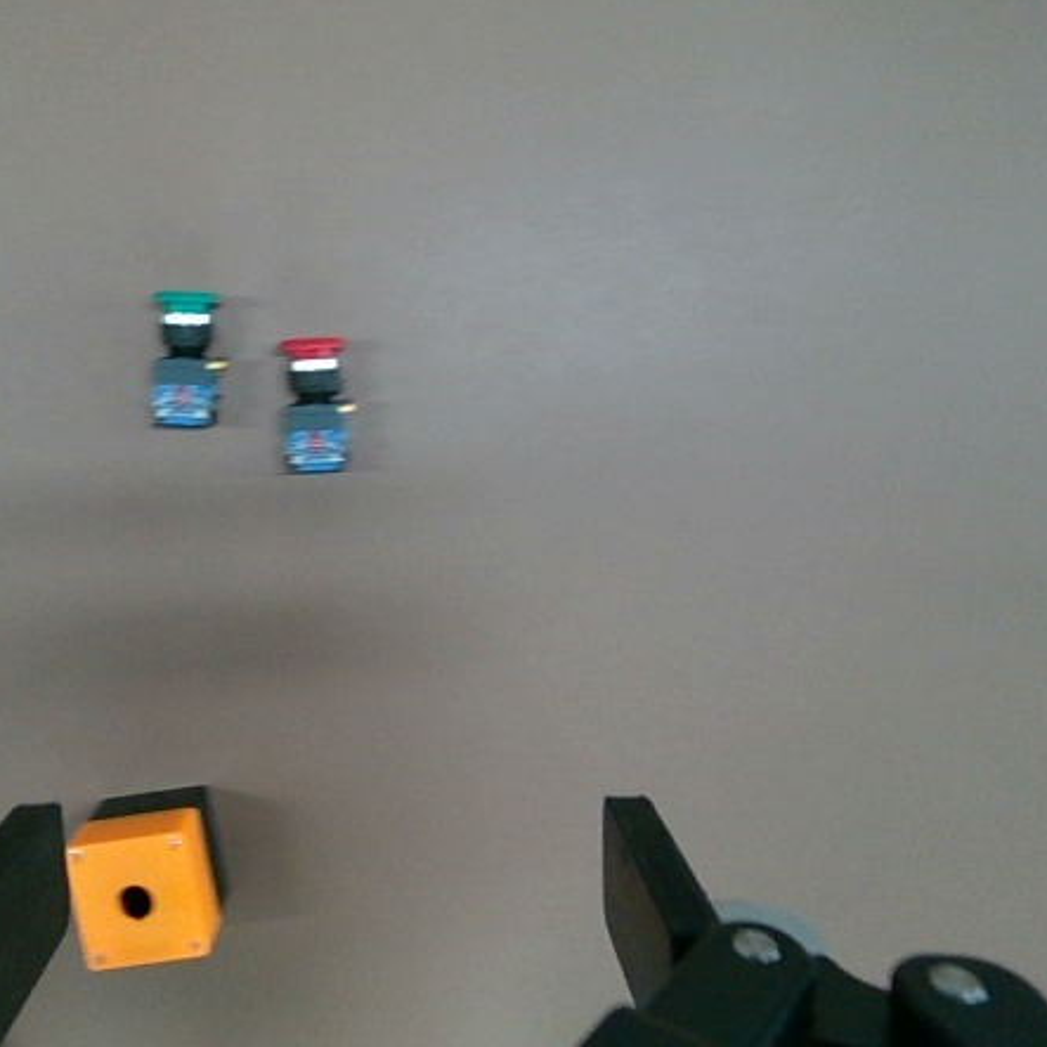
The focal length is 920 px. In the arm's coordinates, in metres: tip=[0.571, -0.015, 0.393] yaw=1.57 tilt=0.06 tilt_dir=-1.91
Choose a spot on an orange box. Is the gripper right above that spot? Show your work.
Orange box: at (140, 863)
Going straight down, the gripper lands at: (407, 518)
Error right in the picture ≈ -0.154 m
Error up in the picture ≈ -0.193 m
Picture right, in the arm's axes = (cos(yaw), sin(yaw)) = (cos(1.57), sin(1.57)) = (0.001, 1.000)
Picture up, in the arm's axes = (-sin(yaw), cos(yaw)) = (-1.000, 0.001)
Move = error right × picture right + error up × picture up = -0.154 × (0.001, 1.000) + (-0.193) × (-1.000, 0.001) = (0.193, -0.154) m
Target = tip + move = (0.571, -0.015) + (0.193, -0.154) = (0.764, -0.169) m
Distance to move = √(0.193² + (-0.154)²) = 0.247 m
Lined up (within 0.02 m)? 0.247 ≥ 0.02, so no
